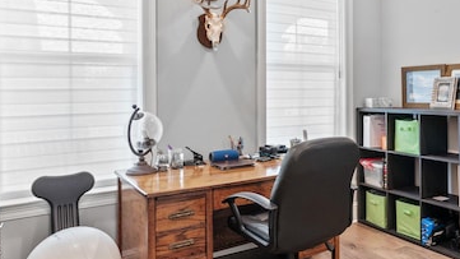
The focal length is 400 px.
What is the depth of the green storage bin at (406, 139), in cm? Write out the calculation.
Edge pixels: (406, 119), (406, 153)
Actual size ≈ 27.9 cm
Apparent size = 153 − 119 = 34 px
Depth = focal length × actual size ÷ apparent size = 400 × 27.9 ÷ 34 = 328.2 cm
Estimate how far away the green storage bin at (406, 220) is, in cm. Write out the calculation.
Edge pixels: (407, 201), (407, 237)
Actual size ≈ 29.5 cm
Apparent size = 237 − 201 = 36 px
Depth = focal length × actual size ÷ apparent size = 400 × 29.5 ÷ 36 = 327.8 cm
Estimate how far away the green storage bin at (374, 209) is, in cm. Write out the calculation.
Edge pixels: (376, 192), (376, 226)
Actual size ≈ 30.0 cm
Apparent size = 226 − 192 = 34 px
Depth = focal length × actual size ÷ apparent size = 400 × 30.0 ÷ 34 = 352.9 cm
